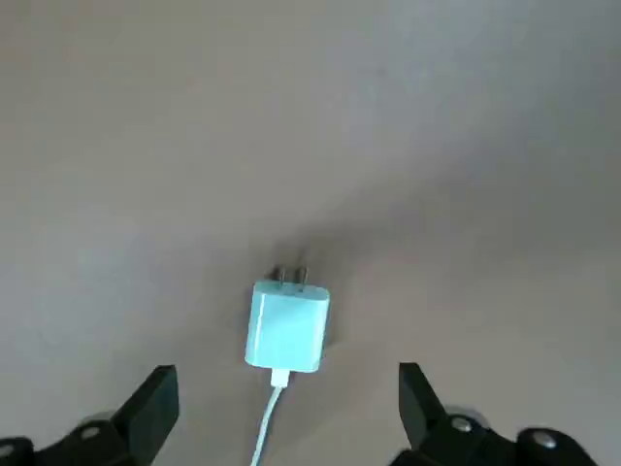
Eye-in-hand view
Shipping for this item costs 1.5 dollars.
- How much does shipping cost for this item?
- Shipping costs 1.5 dollars.
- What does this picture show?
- A pale power adapter with a cable plugged into it lies on a plain surface between two black gripper fingers.
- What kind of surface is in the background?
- A plain, greyish surface
- Camera-to-white Apple phone charger at [288, 324] range?
- 20.4cm
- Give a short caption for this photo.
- Charger between gripper fingers
